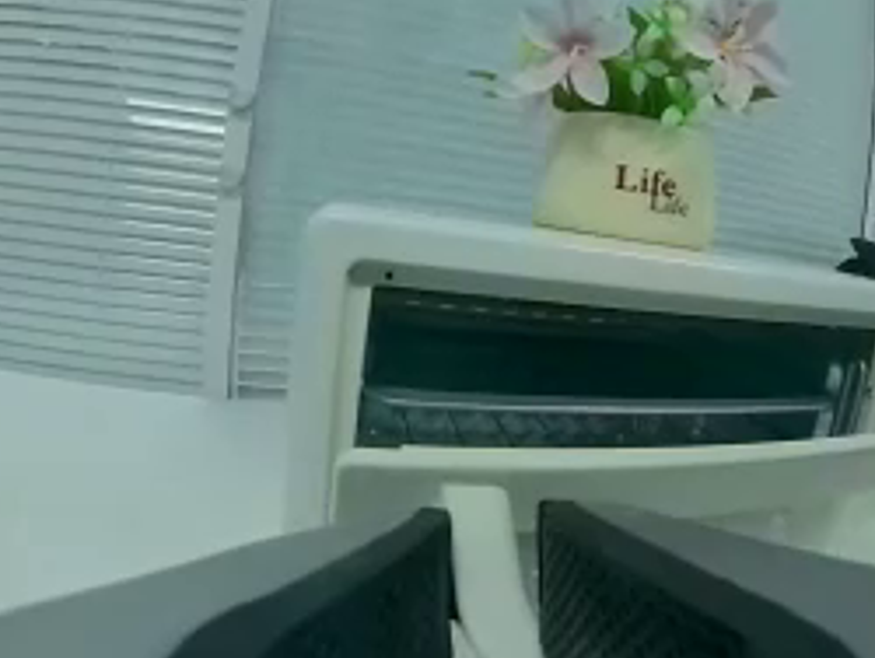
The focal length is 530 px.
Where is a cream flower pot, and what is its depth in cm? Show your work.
Position in the image: (621, 176)
Opposite edges: (546, 165), (715, 190)
Size in the image = √((715 − 546)² + (190 − 165)²) = 171 px
Real size ≈ 11.1 cm
Depth = focal length × real size ÷ size in the image = 530 × 11.1 ÷ 171 = 34.4 cm
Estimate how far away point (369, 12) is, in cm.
61.9
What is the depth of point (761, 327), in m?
0.298
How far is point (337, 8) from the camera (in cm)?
60.9
